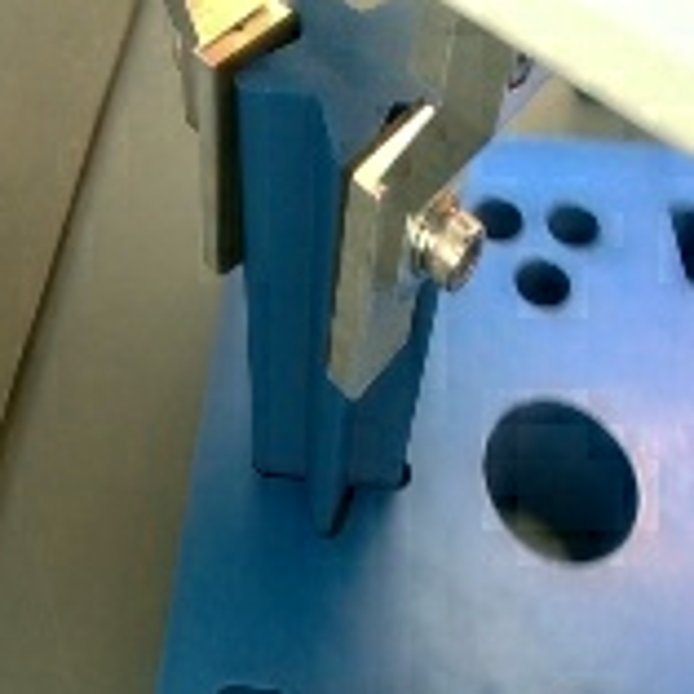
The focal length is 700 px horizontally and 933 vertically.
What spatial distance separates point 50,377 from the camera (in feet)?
0.914

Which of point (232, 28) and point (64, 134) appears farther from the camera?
point (64, 134)

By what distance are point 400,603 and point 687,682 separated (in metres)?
0.072

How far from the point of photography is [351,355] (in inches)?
5.33

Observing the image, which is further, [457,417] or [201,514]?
[457,417]

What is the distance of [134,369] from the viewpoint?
0.929 ft

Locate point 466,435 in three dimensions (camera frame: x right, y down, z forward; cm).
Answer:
(3.6, 2.0, 21.5)

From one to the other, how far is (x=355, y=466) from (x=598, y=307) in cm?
10.2

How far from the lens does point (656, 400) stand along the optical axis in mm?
225

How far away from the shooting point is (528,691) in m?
0.177

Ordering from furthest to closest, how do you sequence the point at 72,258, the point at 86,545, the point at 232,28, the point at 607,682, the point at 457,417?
the point at 72,258 → the point at 86,545 → the point at 457,417 → the point at 607,682 → the point at 232,28

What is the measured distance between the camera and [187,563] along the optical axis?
0.189 meters

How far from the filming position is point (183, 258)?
12.42 inches

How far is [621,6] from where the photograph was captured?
0.236 ft

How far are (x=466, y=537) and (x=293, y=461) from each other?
5.1 cm

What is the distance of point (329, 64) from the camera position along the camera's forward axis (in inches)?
5.37

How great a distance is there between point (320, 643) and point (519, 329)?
0.347 ft

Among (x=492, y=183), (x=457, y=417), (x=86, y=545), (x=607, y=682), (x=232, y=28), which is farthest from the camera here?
(x=492, y=183)

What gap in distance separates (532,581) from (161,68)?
296mm

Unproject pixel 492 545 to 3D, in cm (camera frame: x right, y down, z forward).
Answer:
(4.0, 4.2, 19.7)

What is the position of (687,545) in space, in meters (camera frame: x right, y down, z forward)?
(0.093, 0.042, 0.200)

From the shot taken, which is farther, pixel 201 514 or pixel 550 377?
pixel 550 377

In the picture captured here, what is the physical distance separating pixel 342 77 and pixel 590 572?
123 mm
